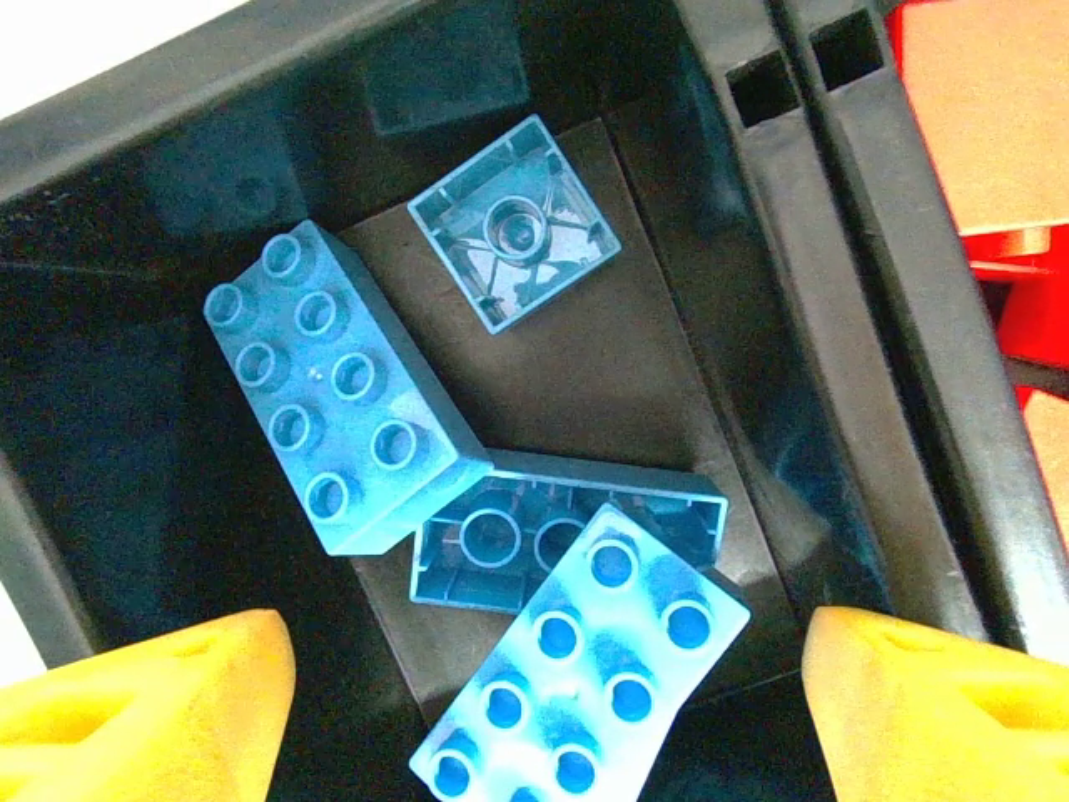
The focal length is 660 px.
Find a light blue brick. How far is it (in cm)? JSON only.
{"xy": [513, 224], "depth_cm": 13.7}
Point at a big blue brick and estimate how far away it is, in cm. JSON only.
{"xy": [488, 550], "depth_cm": 13.9}
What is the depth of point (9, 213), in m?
0.084
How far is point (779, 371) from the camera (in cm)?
9.3
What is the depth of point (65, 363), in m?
0.102
